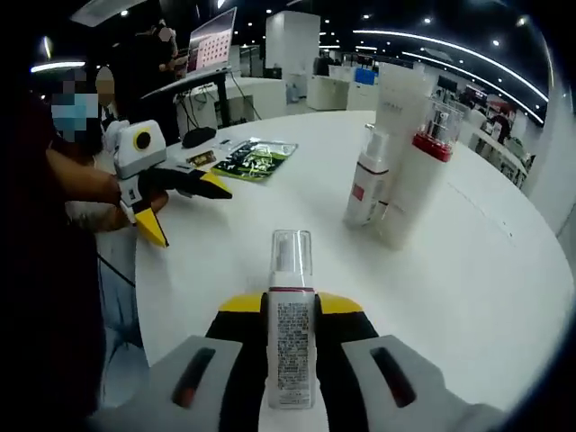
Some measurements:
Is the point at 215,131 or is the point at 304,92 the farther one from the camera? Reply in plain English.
Looks like the point at 304,92.
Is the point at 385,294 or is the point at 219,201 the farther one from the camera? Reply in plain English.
Looks like the point at 219,201.
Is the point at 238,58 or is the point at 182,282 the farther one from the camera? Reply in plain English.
Looks like the point at 238,58.
